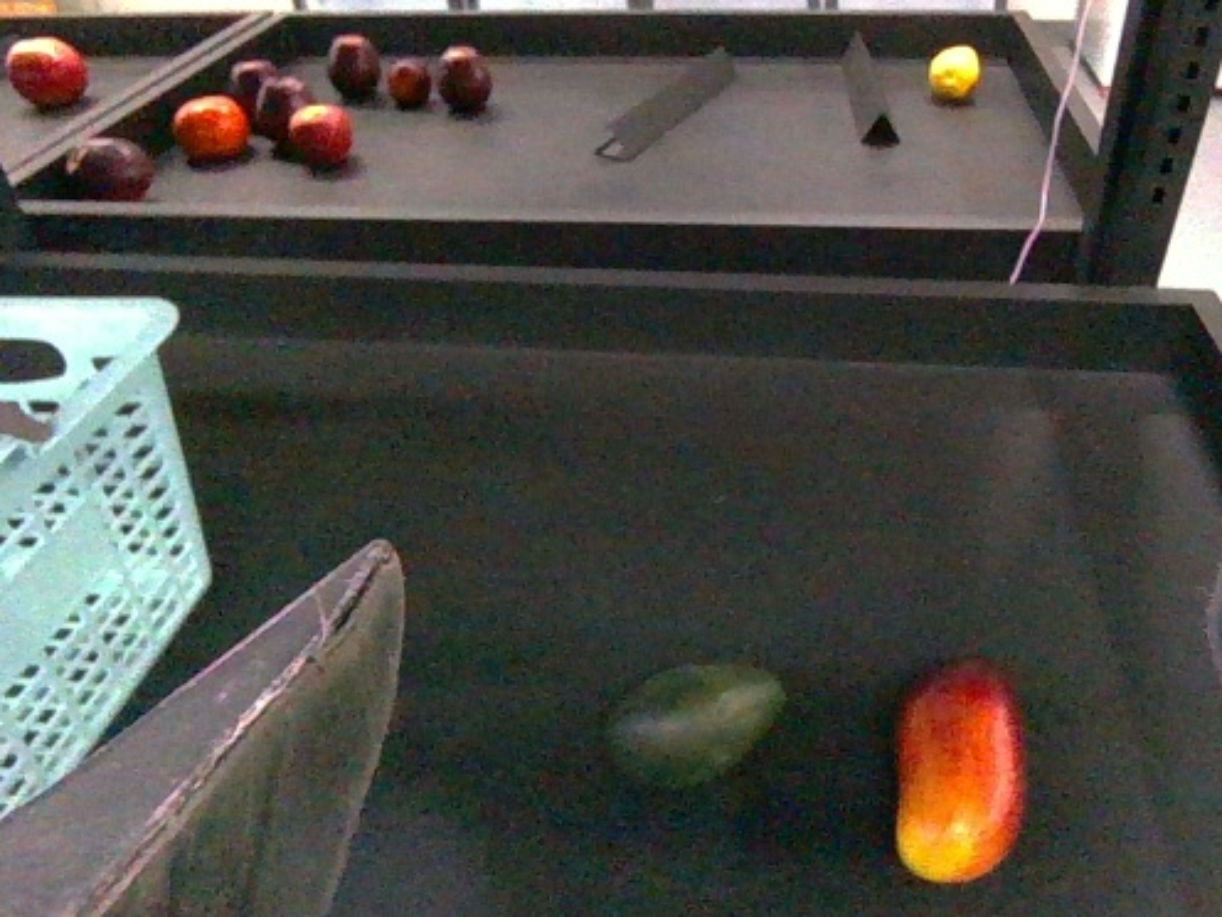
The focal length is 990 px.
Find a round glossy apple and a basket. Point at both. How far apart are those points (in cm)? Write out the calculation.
Round glossy apple: pixel (48, 70), depth ≈ 138.1 cm
Basket: pixel (70, 543), depth ≈ 48.7 cm
Offset in the image plane ≈ 81.3 cm
Depth offset = 138.1 − 48.7 = 89.4 cm
Total distance = √(offset in the image plane² + depth offset²) = √(81.3² + 89.4²) = 120.8 cm
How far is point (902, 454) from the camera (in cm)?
75.0
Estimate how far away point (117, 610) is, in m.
0.533
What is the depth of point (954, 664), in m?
0.535
